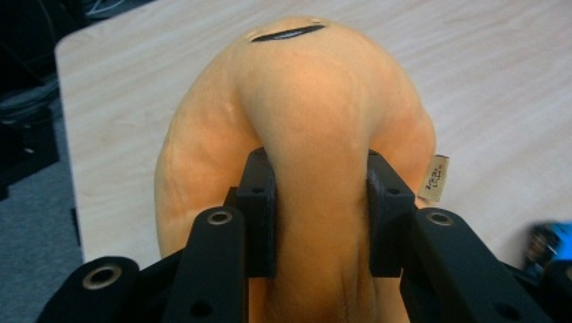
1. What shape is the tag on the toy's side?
Small and rectangular
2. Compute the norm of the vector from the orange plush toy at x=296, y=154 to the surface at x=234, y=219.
about 25 mm
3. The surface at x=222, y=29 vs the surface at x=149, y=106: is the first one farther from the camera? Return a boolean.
true
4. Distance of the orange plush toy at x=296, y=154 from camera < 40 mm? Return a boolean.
false
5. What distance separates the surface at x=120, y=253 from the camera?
about 225 mm
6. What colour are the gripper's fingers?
The gripper's fingers are black.
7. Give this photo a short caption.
Gripper closing on a plush toy
